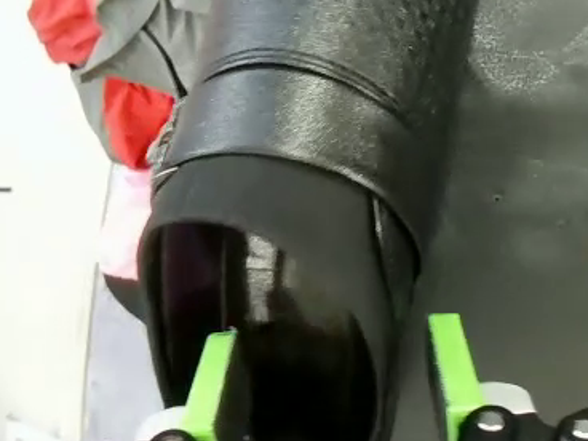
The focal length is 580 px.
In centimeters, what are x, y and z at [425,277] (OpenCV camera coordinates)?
(5.0, 2.2, 21.5)

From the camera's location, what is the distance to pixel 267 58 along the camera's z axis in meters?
0.132

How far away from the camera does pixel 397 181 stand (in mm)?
130

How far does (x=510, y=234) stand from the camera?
198mm

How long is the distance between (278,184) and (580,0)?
5.03 inches

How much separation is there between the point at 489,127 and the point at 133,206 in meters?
0.853

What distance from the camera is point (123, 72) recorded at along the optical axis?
621mm

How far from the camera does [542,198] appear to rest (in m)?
0.190

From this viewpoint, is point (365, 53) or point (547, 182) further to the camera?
point (547, 182)

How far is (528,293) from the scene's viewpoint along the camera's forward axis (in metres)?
0.201

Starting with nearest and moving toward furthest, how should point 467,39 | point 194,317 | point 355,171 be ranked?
point 355,171, point 467,39, point 194,317

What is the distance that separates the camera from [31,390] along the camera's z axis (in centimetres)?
163.8

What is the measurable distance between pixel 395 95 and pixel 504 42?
0.075 m

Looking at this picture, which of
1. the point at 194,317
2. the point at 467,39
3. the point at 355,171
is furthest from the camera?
the point at 194,317

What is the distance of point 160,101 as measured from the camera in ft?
2.268

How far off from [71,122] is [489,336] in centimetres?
161.1

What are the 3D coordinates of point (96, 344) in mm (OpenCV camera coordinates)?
(-552, 347, 1535)

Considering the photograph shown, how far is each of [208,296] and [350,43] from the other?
9.5 cm

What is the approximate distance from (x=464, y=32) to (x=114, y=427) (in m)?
1.594

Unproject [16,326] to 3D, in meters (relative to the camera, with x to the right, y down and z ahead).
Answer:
(-0.872, 0.338, 1.664)

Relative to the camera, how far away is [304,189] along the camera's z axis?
121 mm

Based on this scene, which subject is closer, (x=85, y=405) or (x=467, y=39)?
(x=467, y=39)

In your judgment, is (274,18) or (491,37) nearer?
(274,18)
